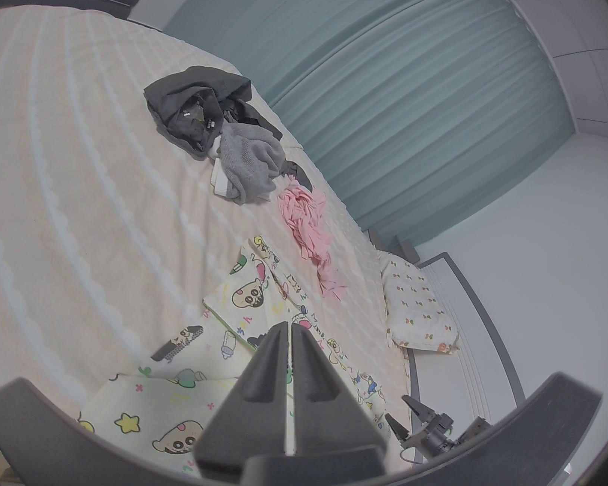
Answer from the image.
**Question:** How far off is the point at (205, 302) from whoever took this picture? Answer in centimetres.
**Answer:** ~22.5 cm

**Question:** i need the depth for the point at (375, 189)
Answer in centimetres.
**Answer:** ~146.7 cm

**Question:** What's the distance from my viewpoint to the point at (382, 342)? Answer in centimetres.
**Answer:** ~65.6 cm

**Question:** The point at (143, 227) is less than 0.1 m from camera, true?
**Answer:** No

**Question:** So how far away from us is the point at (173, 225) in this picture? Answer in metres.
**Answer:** ~0.232 m

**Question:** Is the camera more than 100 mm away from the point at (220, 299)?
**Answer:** Yes

